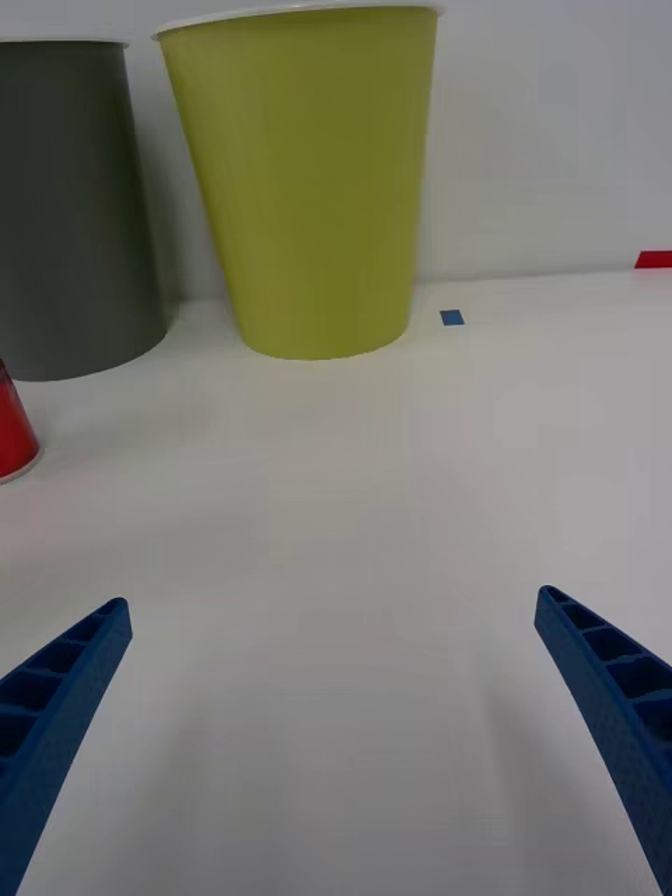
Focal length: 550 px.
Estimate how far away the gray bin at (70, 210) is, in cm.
39.1
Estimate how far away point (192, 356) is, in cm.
48.4
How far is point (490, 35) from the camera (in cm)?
48.2
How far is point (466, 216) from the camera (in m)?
0.57
